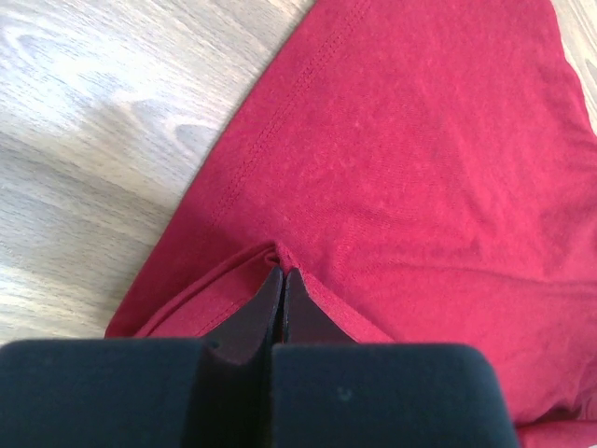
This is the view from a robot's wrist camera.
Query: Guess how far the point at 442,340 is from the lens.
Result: 31.2 centimetres from the camera.
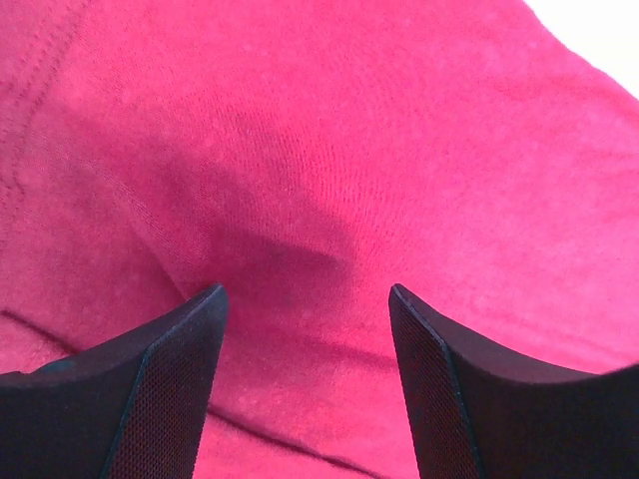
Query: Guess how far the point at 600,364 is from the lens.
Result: 23.5 centimetres from the camera.
